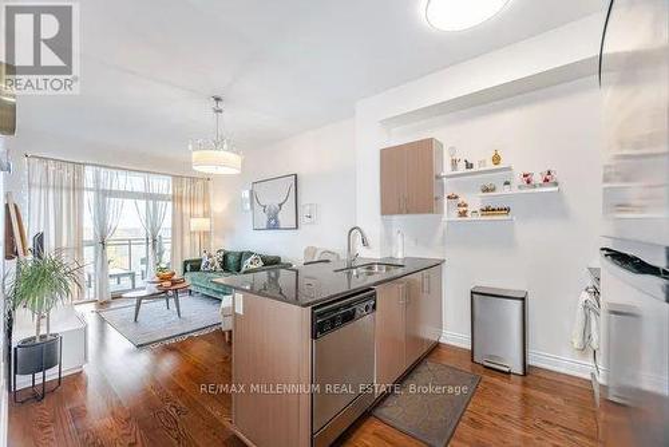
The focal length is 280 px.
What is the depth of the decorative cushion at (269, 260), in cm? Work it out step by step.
Opposite edges: (261, 259), (281, 259)
Physical size ≈ 34.8 cm
Apparent size = 281 - 261 = 20 px
Depth = focal length × physical size / apparent size = 280 × 34.8 / 20 = 487.2 cm
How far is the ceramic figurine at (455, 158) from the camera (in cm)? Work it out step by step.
Opposite edges: (453, 146), (455, 171)
Physical size ≈ 26.8 cm
Apparent size = √((455 - 453)² + (171 - 146)²) = 25 px
Depth = focal length × physical size / apparent size = 280 × 26.8 / 25 = 300.2 cm
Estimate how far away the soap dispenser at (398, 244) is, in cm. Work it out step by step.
Opposite edges: (398, 229), (398, 258)
Physical size ≈ 33.4 cm
Apparent size = 258 - 229 = 29 px
Depth = focal length × physical size / apparent size = 280 × 33.4 / 29 = 322.5 cm
